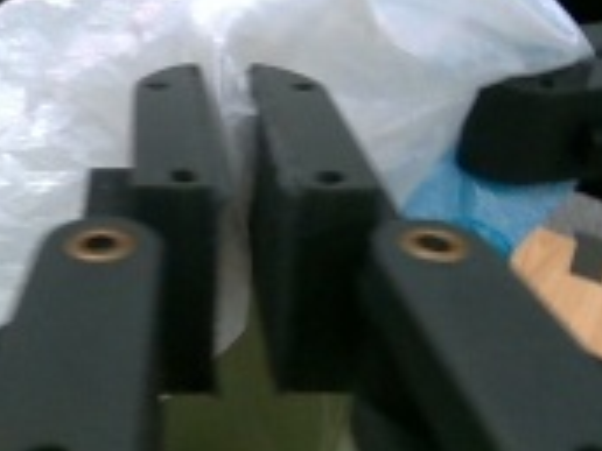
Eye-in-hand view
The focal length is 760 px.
Camera distance of pixel (551,26)?
=> 15.2 cm.
Camera distance of pixel (334,260)?
=> 8.2 cm.
Camera distance of pixel (274,43)?
=> 11.9 cm.
Camera distance of pixel (516,64)?
=> 15.1 cm.
Camera distance of pixel (544,162)?
=> 15.3 cm.
